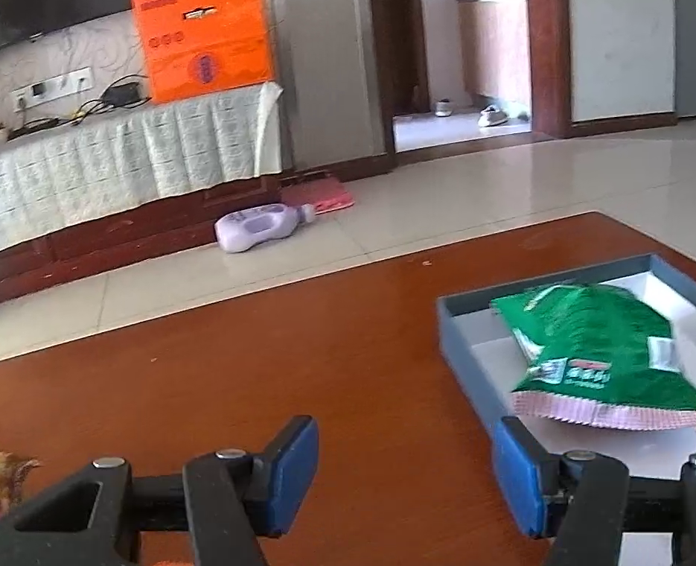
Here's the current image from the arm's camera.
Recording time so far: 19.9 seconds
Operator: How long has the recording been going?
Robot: 19.9 seconds
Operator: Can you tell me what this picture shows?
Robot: It shows a home interior seen over a reddish-brown tabletop, with two dark gripper parts with blue pads in the foreground and a green packet in a grey open box.
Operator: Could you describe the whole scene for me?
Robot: A reddish-brown table fills the foreground, with black and blue gripper parts at the bottom and a grey box holding a green packet on the right. Behind it, a pale purple bottle lies on the tiled floor beside a low dark red cabinet draped with a light cloth. An orange box and some cables sit on the cabinet, and a doorway opens into another room with shoes on the floor.
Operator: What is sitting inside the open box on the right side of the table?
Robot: A green packet
Operator: Which sits closer to the camera, the green bag @ (595,352) or point (182,400), in this frame? Use a full sentence.
Robot: Between the green bag @ (595,352) and point (182,400), the lens is nearest to the green bag @ (595,352).
